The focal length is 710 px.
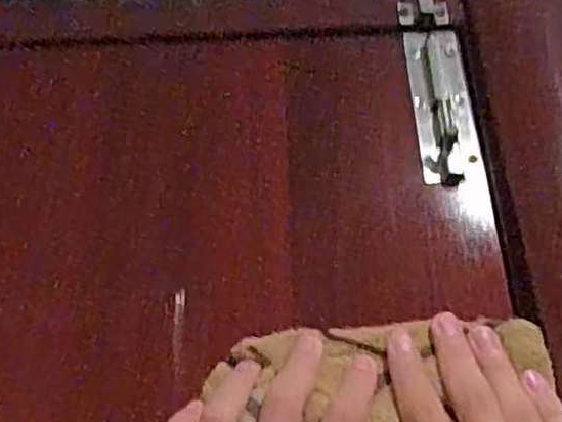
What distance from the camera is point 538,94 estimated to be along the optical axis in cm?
44.1

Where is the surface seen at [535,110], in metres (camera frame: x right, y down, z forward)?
(0.157, -0.062, 0.436)

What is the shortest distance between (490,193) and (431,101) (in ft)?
0.251

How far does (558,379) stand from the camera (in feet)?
1.135

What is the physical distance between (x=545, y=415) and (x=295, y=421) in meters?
0.115

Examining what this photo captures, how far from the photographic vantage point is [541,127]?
16.86 inches

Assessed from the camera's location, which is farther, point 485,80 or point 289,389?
point 485,80

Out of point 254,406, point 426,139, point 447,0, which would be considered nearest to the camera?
point 254,406

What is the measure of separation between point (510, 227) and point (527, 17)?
15.9 centimetres

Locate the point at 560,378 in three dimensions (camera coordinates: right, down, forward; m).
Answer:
(0.137, 0.082, 0.346)

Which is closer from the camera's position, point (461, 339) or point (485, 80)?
point (461, 339)

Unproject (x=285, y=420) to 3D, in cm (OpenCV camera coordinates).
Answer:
(0.2, 9.6, 32.5)

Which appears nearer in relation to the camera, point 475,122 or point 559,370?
point 559,370

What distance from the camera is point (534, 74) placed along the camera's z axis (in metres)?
0.451

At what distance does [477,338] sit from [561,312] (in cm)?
4.7

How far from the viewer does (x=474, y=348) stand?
35.3 cm

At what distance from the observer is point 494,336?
0.359 meters

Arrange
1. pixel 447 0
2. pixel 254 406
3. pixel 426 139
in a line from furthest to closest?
pixel 447 0
pixel 426 139
pixel 254 406

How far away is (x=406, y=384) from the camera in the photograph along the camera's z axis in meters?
0.339

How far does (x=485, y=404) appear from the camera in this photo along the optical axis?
328 millimetres

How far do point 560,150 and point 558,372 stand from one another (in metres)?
0.136

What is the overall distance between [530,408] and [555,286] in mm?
75

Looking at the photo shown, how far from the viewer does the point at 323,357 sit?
0.360 m
